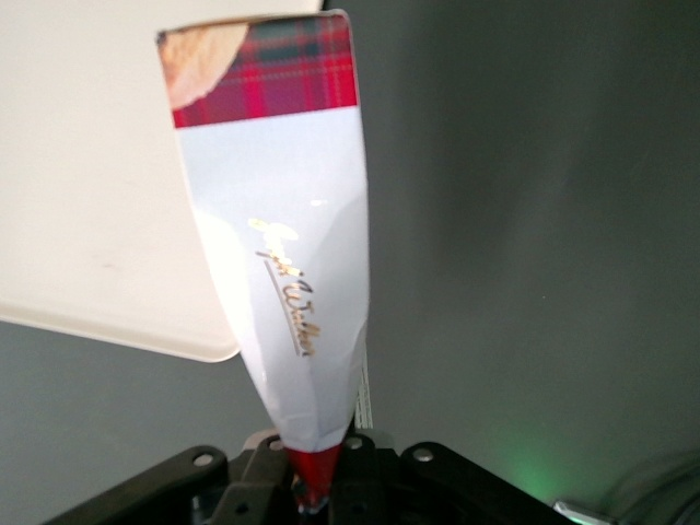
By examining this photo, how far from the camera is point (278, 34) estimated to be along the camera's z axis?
8.2cm

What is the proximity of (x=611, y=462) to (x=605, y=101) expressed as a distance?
1.243ft

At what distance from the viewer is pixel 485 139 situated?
1.120 feet

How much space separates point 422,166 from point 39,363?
385mm

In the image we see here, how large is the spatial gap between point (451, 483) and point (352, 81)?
91 millimetres

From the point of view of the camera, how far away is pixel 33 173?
0.331 meters

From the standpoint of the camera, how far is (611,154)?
1.151ft

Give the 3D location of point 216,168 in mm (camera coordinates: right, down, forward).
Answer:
(-28, -20, 87)

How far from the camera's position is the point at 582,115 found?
339 millimetres

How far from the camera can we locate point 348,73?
0.086m

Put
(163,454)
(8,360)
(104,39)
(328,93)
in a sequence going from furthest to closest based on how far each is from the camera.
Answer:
(163,454) → (8,360) → (104,39) → (328,93)

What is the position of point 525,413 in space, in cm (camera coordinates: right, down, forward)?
(17.8, 15.0, 43.5)

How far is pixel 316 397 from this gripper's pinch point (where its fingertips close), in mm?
65

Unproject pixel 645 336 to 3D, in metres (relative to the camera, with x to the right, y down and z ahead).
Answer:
(0.286, 0.067, 0.412)

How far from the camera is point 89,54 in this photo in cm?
30.6

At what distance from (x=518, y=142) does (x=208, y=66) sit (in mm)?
315

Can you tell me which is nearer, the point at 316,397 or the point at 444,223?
the point at 316,397

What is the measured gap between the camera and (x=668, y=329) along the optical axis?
0.410 metres

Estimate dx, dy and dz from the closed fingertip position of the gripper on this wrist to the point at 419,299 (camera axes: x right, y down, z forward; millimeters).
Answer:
(72, -24, 221)

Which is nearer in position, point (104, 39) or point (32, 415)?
point (104, 39)

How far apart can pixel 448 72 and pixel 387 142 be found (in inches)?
2.72

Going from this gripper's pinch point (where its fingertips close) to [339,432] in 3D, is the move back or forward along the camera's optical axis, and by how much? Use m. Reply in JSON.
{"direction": "back", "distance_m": 0.055}

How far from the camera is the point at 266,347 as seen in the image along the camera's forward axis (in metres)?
0.097

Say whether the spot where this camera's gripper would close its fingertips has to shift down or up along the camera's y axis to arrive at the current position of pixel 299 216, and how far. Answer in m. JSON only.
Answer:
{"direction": "up", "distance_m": 0.064}

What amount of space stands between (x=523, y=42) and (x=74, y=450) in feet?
1.790

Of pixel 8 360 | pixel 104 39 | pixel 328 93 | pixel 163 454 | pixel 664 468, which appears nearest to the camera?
pixel 328 93

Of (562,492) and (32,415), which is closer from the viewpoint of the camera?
(32,415)
